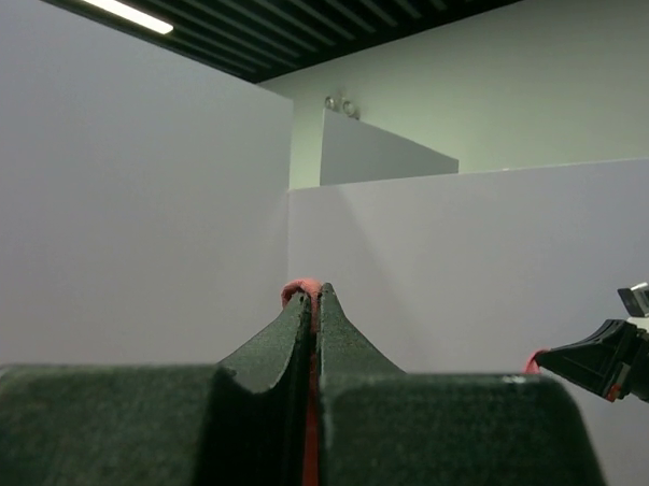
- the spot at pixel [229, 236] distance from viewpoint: 1040mm
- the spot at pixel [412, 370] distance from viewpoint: 932mm
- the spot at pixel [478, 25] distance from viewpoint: 2339mm
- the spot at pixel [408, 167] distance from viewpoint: 1601mm
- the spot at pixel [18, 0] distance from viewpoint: 702mm
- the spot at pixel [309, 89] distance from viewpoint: 2979mm
